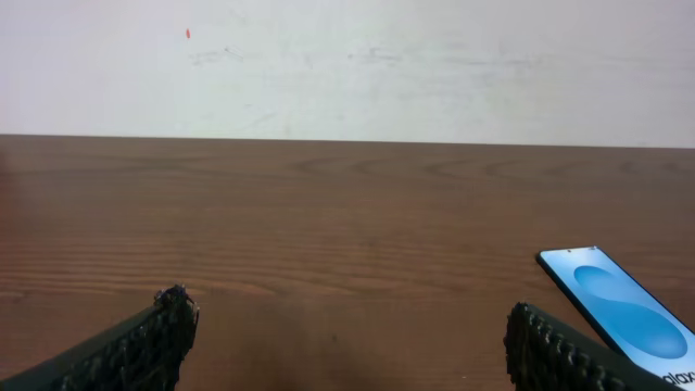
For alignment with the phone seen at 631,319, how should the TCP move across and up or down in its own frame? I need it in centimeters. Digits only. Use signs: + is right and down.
+24.2, +15.6
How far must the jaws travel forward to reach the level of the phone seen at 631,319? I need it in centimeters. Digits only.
15.3
